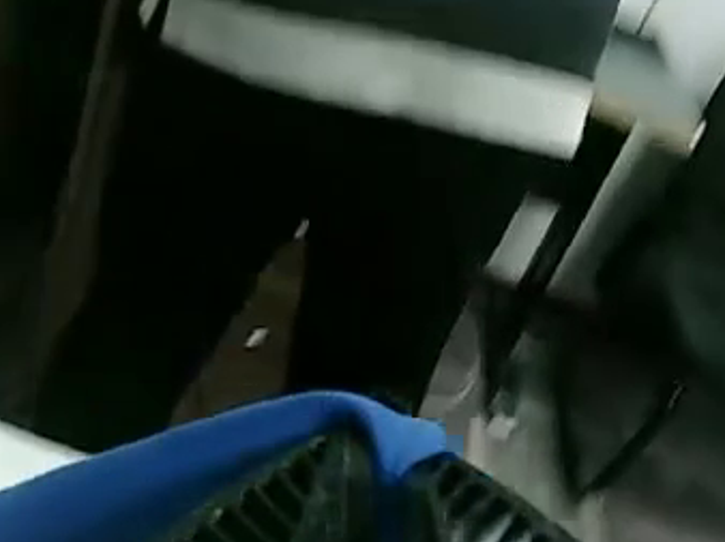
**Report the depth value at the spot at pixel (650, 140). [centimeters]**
191.2

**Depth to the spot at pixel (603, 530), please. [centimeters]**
171.5

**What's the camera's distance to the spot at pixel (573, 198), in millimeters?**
1958

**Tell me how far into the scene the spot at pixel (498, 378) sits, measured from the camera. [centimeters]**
194.4

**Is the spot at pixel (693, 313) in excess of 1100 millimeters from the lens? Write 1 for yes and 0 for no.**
1

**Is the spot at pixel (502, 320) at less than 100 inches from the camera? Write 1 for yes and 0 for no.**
1

